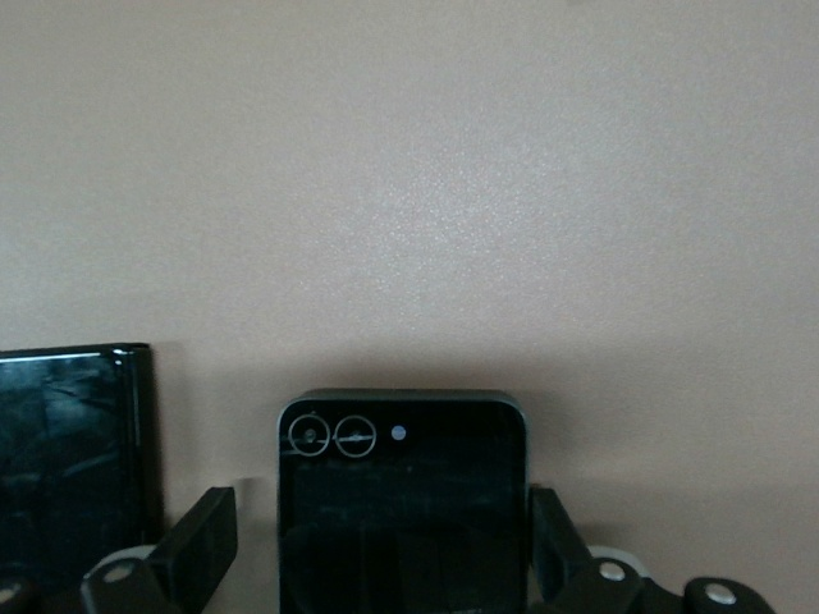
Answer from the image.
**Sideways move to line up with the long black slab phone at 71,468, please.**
About 9.4 centimeters left.

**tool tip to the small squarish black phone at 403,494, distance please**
3.6 centimeters in a straight line.

